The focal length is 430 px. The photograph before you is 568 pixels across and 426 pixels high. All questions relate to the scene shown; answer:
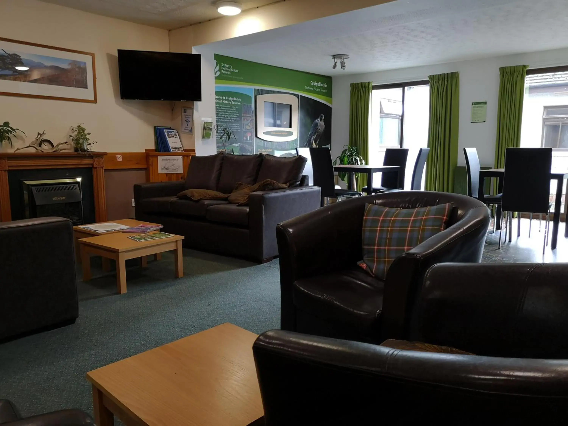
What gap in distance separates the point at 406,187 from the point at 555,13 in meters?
3.88

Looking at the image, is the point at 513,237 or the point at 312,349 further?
the point at 513,237

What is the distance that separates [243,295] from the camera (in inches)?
118

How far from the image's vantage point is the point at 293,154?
792 centimetres

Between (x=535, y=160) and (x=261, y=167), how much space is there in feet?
8.78

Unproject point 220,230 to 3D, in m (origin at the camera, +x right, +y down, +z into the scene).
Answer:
(-0.59, 0.16, 3.99)

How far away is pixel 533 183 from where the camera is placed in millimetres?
4180

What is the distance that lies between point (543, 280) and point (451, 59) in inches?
262

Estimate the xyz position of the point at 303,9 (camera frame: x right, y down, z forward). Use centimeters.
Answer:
(19, -203, 429)

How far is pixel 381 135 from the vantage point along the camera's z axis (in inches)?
328

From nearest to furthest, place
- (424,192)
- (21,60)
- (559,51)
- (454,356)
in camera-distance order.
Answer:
1. (454,356)
2. (424,192)
3. (21,60)
4. (559,51)

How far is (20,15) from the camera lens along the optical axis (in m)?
4.46

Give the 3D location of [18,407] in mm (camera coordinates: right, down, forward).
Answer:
(-1013, 741, 1633)

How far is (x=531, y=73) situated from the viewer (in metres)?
6.39

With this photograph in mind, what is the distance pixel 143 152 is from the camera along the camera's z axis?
563 cm

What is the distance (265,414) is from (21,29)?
514 centimetres

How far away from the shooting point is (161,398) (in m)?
1.20

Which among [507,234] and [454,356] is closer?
[454,356]

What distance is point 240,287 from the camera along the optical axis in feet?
10.4

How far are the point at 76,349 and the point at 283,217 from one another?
2.14 metres

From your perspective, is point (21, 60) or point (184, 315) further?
point (21, 60)

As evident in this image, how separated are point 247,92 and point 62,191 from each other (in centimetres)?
341

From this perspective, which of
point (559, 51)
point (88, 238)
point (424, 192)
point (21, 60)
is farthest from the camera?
point (559, 51)
